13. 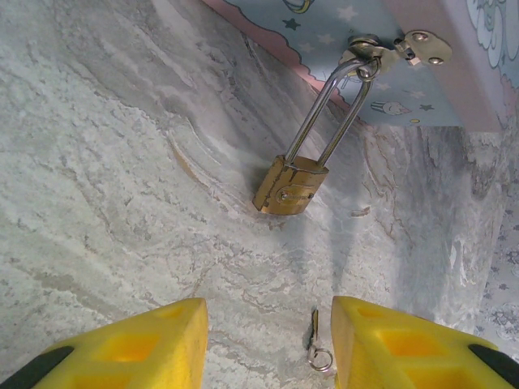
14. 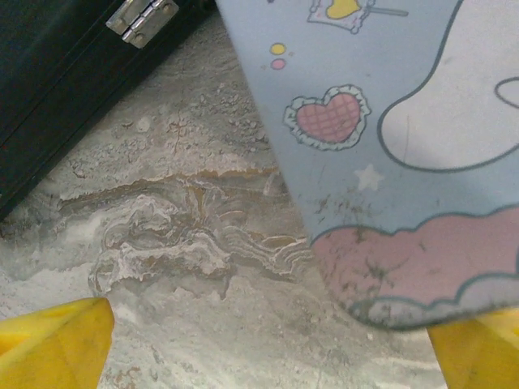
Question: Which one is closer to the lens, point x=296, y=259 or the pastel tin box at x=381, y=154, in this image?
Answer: The pastel tin box at x=381, y=154 is closest.

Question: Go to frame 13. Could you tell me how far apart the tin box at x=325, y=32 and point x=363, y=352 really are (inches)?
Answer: Around 4.1 in.

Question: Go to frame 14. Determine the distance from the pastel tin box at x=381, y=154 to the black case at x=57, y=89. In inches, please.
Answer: My estimate is 6.9 in.

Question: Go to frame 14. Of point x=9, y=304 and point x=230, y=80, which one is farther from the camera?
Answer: point x=9, y=304

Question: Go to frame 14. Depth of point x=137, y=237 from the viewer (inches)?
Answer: Estimated at 7.5 in.

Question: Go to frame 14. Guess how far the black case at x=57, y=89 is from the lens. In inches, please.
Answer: Depth: 6.6 in.

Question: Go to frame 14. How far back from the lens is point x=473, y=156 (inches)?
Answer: It's roughly 2.5 in from the lens.

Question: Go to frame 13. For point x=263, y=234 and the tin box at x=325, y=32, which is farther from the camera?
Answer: point x=263, y=234

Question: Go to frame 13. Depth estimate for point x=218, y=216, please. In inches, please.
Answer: That's 5.4 in.

